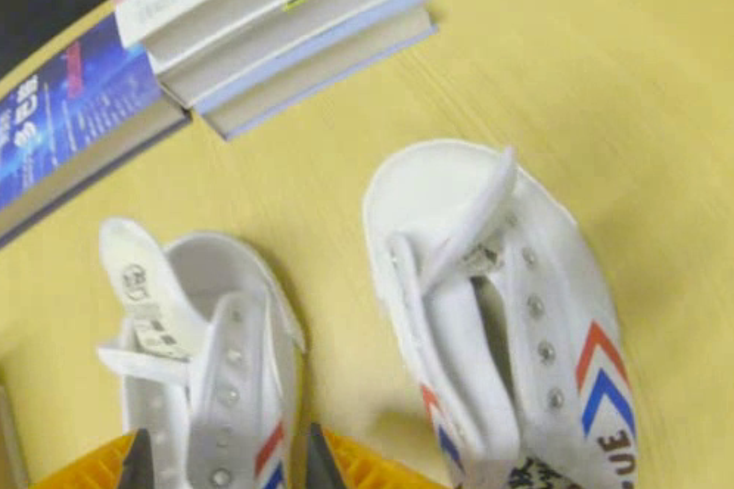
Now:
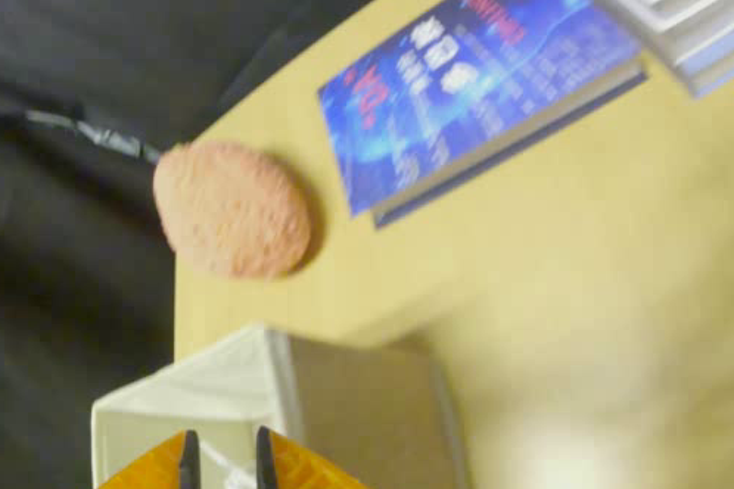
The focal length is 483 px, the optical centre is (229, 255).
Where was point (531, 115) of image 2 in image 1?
[58, 170]
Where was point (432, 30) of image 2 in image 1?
[32, 85]
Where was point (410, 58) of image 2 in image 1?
[8, 112]
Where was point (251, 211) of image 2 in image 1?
out of view
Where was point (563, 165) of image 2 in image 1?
[92, 214]
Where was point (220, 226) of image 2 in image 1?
out of view
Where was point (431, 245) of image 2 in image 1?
out of view
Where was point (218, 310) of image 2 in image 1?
out of view
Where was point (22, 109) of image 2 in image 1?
out of view
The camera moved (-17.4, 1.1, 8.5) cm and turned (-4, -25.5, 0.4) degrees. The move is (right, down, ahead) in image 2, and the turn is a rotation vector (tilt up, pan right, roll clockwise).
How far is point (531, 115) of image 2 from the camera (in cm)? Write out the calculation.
Match in image 1: (58, 170)
Lens distortion: too large to triangulate
Estimated depth ≈ 26.8 cm
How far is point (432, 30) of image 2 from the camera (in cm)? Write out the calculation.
Match in image 1: (32, 85)
Lens distortion: too large to triangulate
Estimated depth ≈ 35.4 cm
